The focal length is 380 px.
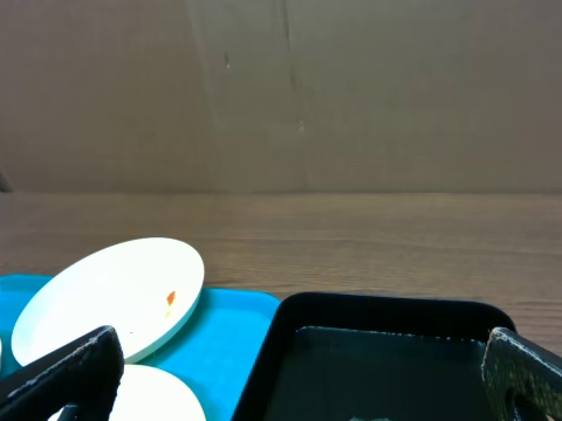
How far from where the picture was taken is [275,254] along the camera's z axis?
0.491m

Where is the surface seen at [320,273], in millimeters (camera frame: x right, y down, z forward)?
(46, 73, 440)

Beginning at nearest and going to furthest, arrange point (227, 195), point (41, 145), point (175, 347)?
point (175, 347) < point (227, 195) < point (41, 145)

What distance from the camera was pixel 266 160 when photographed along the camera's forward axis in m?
0.655

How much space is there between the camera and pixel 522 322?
327mm

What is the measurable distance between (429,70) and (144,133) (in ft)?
1.627

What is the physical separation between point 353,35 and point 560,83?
0.923 feet

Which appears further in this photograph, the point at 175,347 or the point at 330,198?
the point at 330,198

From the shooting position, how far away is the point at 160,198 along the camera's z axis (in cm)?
72.3

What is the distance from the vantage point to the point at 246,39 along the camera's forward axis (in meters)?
0.568

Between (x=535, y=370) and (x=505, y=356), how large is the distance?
11mm

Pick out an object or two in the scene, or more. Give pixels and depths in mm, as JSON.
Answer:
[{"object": "back white plate", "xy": [105, 298], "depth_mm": 427}, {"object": "black tray", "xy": [386, 317], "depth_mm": 325}]

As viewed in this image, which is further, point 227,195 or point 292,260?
point 227,195

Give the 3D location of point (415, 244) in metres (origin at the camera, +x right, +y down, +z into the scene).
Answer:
(0.168, 0.043, 0.466)

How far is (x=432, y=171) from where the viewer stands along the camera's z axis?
22.85 inches

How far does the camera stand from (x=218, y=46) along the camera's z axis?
58.5cm

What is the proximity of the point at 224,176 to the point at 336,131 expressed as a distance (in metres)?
0.224

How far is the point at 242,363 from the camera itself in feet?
1.082
